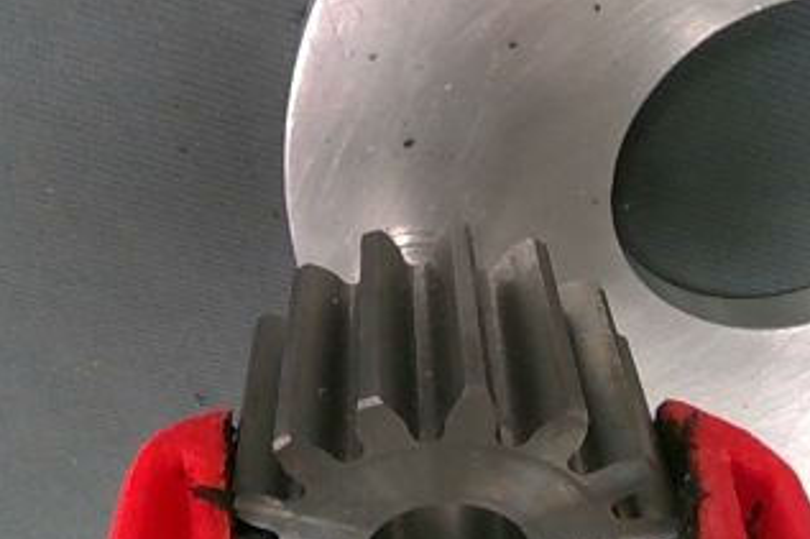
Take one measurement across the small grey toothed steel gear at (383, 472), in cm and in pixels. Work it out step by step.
Physical span: about 3.6 cm
Edges: (238, 509), (644, 407)
Span in the image = sqrt((644 - 238)^2 + (509 - 407)^2) = 419 px
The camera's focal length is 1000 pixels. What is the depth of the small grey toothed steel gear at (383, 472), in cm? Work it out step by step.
Distance = focal length * physical span / span in the image = 1000 * 3.6 / 419 = 8.6 cm
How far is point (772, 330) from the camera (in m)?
0.145
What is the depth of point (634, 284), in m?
0.141
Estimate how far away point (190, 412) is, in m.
0.162
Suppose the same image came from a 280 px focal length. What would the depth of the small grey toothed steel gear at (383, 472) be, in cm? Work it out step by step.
Distance = focal length * physical span / span in the image = 280 * 3.6 / 419 = 2.4 cm
